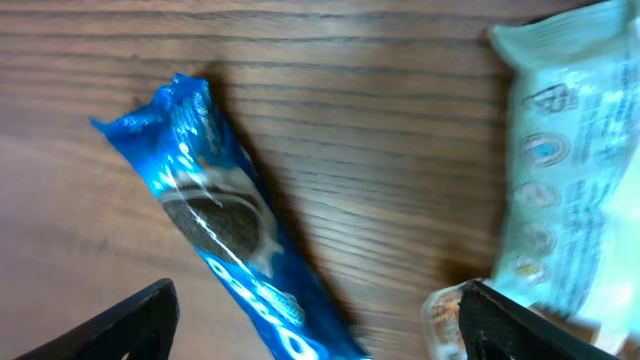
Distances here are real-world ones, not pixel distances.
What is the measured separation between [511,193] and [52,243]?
0.29 metres

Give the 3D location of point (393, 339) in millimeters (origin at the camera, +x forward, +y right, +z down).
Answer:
(207, 49, 103)

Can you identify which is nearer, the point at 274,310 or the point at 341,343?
the point at 274,310

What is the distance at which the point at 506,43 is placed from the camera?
116mm

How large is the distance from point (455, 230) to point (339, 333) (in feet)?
0.28

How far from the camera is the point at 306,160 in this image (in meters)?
0.16

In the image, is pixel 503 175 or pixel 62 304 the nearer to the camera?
pixel 503 175

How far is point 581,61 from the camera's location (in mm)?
102

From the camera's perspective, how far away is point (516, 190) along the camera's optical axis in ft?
0.44

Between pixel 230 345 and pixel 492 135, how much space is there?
0.758ft

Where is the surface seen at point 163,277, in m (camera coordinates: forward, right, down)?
(0.224, -0.107, 0.069)

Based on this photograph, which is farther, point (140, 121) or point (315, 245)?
point (315, 245)

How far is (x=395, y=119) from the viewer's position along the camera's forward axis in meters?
0.14

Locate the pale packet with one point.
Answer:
(565,171)

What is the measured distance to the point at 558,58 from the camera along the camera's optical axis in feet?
0.35

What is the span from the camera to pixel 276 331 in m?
0.17

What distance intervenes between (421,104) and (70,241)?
0.812ft

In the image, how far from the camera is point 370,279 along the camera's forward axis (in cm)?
18.7
